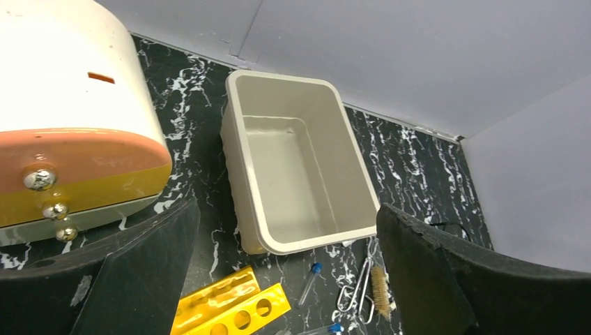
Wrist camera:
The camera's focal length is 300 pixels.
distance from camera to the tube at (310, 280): 0.534 metres
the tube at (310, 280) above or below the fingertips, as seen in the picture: below
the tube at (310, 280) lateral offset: right by 0.038 metres
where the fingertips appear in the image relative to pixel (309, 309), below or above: above
